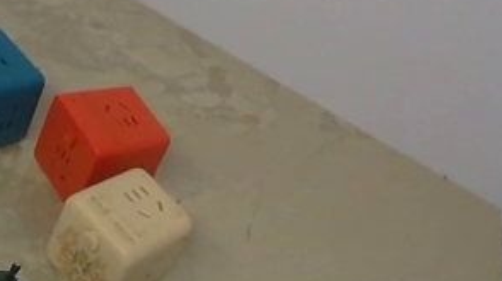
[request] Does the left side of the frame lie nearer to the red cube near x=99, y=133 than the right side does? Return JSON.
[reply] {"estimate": "yes"}
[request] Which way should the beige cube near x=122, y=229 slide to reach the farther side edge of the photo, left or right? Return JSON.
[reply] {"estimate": "right"}
